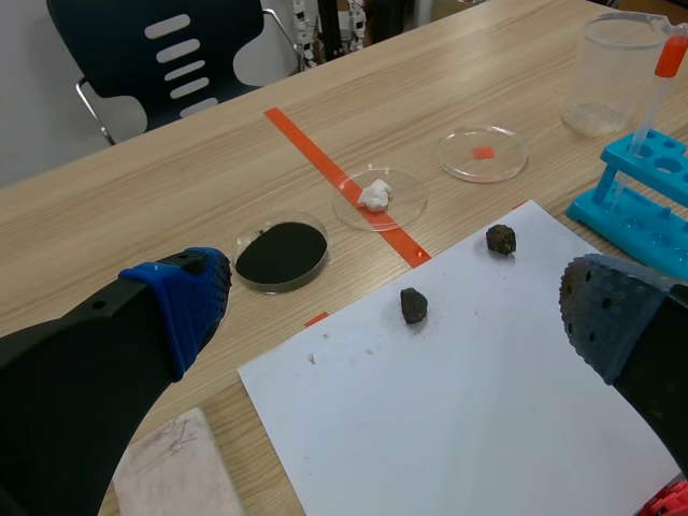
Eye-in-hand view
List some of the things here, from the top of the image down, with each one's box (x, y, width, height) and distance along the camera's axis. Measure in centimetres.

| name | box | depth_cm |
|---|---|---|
| black chair | [47, 0, 255, 145] | 100.5 |
| clear plastic beaker | [562, 12, 110, 123] | 38.5 |
| petri dish | [436, 126, 93, 57] | 44.6 |
| blue test tube rack | [567, 130, 121, 150] | 34.3 |
| petri dish | [332, 166, 95, 66] | 41.3 |
| white lump | [358, 180, 33, 32] | 40.2 |
| white paper sheet | [240, 202, 438, 314] | 29.0 |
| petri dish | [232, 211, 97, 82] | 38.2 |
| black powder | [235, 221, 92, 63] | 38.1 |
| dark brown rock | [486, 225, 30, 31] | 34.9 |
| dark brown rock | [401, 288, 27, 37] | 31.7 |

